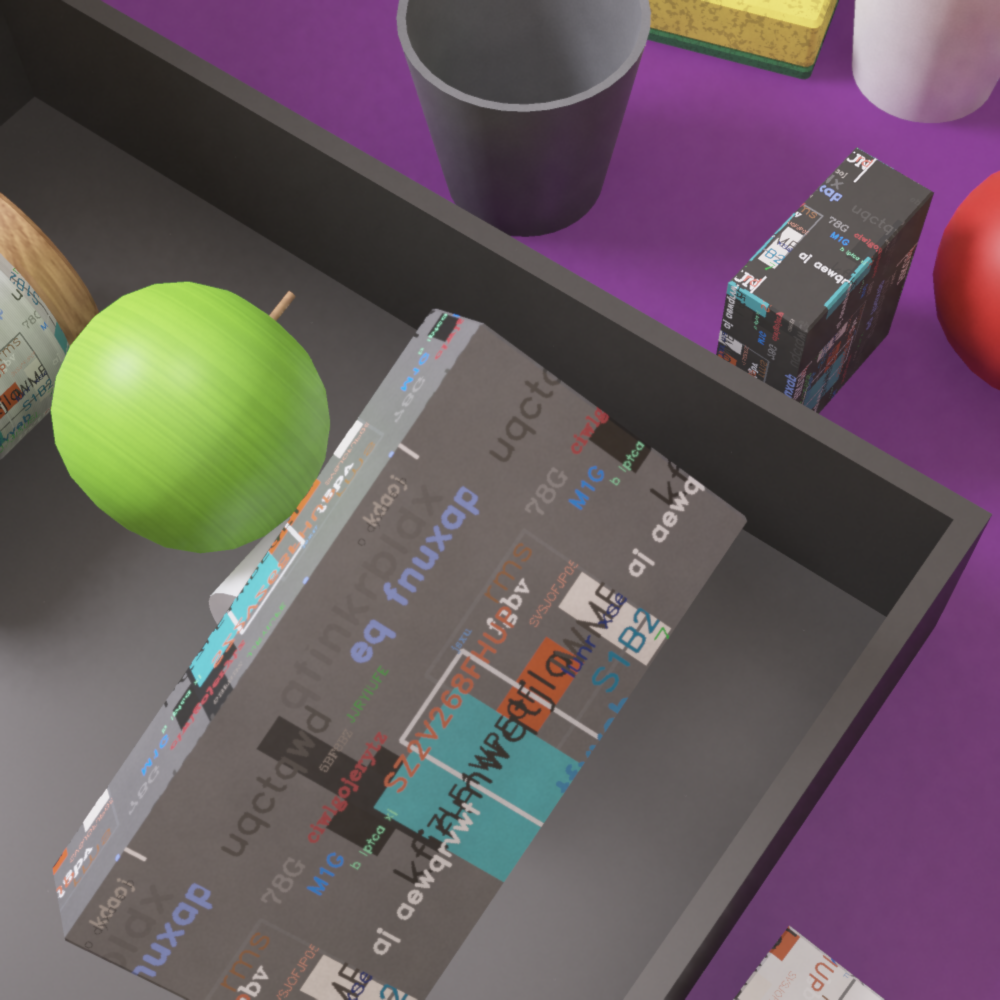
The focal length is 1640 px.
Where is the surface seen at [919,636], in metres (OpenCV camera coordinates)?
(0.122, 0.040, 0.478)

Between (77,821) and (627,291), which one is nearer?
(77,821)

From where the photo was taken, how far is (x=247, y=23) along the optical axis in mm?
657

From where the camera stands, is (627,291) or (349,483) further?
(627,291)

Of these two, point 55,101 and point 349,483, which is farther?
point 55,101

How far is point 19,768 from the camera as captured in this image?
50.2 centimetres

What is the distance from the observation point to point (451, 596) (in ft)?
1.247

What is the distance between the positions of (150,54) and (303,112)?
3.67 inches

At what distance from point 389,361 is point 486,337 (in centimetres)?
20.6

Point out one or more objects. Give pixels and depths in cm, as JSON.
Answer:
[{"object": "box", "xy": [826, 282], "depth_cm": 49.3}]

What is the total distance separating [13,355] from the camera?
19.78 inches

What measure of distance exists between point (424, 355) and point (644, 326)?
0.119m

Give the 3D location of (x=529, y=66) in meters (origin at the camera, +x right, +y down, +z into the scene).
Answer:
(0.011, -0.161, 0.609)

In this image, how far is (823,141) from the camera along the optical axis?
2.038 feet

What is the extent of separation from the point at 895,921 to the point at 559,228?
271mm

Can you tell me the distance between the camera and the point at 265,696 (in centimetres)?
37.0

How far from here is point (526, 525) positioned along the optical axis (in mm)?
383

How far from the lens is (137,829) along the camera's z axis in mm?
367
